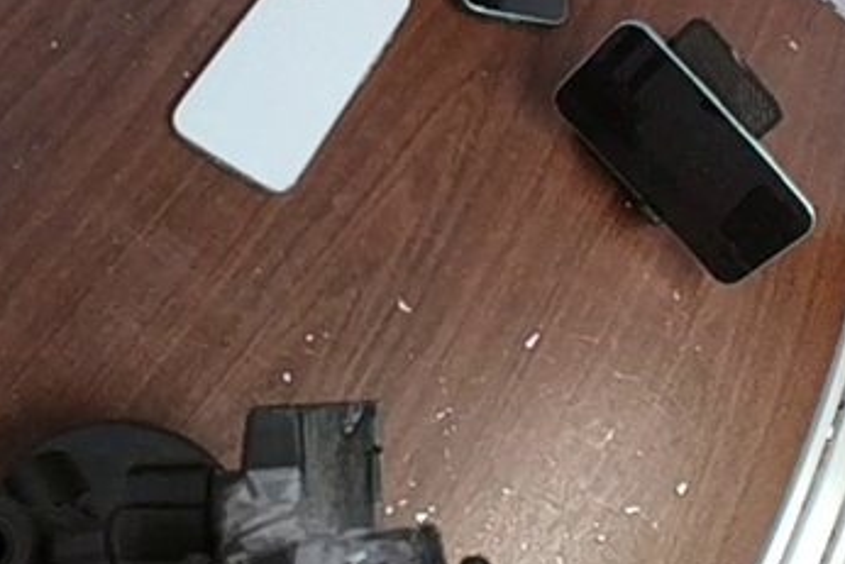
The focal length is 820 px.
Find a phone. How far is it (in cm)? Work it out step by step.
Location: (286, 74)
Endpoints: (238, 26), (350, 100)
Size in the image = √((350 − 238)² + (100 − 26)²) = 134 px
Real size ≈ 7.1 cm
Depth = focal length × real size ÷ size in the image = 820 × 7.1 ÷ 134 = 43.4 cm
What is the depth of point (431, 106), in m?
0.44
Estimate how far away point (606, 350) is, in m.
0.40
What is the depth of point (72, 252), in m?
0.38
